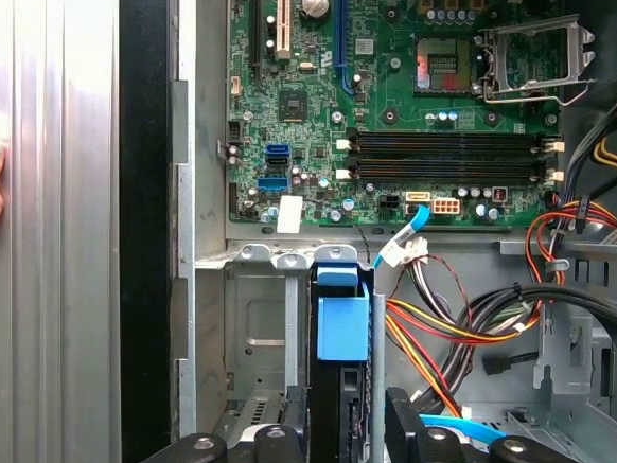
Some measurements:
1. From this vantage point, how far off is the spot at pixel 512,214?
30.5 cm
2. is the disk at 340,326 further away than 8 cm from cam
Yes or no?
Yes
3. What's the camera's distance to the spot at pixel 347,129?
28.8 cm
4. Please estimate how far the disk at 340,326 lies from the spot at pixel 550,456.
8.7 cm
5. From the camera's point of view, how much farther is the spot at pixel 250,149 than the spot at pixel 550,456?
21.2 cm
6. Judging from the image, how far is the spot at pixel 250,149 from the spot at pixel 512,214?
19.9 cm
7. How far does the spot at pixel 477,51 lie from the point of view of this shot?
30.3 cm
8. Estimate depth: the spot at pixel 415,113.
30.7 cm
